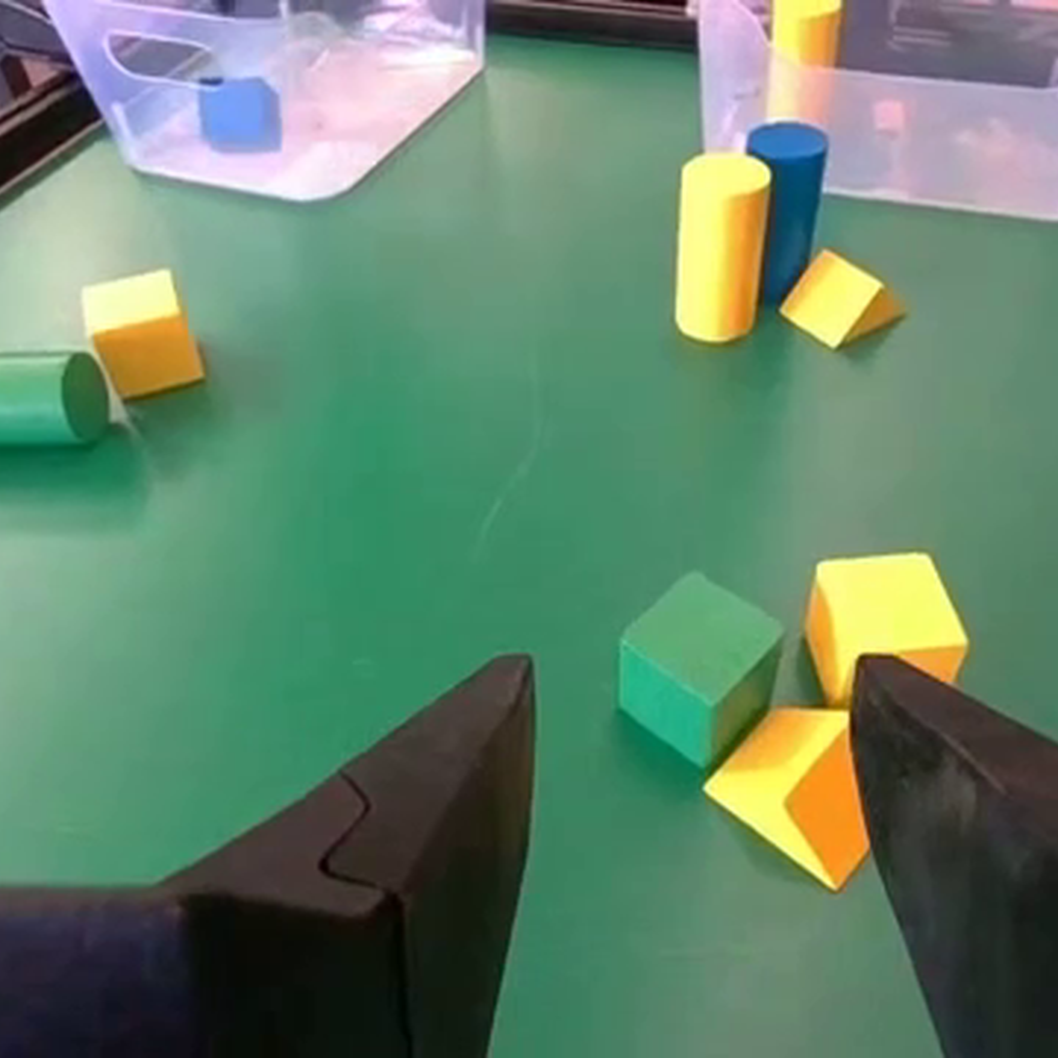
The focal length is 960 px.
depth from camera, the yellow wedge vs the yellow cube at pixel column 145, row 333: closer
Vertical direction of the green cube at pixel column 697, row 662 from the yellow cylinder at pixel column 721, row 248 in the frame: down
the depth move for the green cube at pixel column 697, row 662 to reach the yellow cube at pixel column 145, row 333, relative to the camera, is farther
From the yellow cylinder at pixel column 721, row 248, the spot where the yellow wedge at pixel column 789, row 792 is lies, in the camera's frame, 3 mm right, 157 mm down and 115 mm back.
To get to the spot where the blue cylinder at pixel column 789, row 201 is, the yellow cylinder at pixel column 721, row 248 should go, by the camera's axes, 26 mm right, 21 mm up and 13 mm forward.
